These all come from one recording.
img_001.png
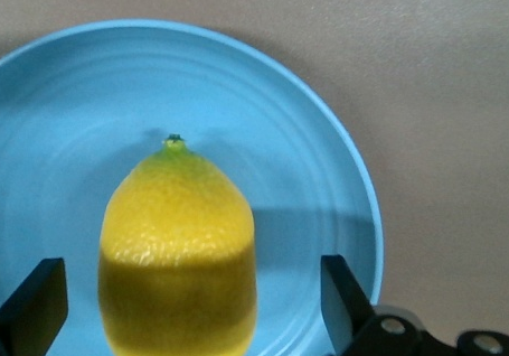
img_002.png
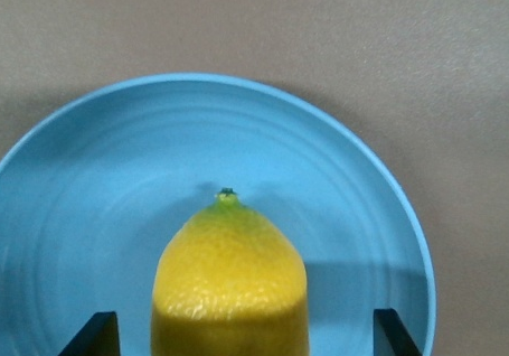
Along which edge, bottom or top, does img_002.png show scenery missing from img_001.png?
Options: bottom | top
top
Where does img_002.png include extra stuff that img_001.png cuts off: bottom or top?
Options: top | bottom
top
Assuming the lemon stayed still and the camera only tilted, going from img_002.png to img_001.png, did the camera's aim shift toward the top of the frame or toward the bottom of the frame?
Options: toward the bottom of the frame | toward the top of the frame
toward the bottom of the frame
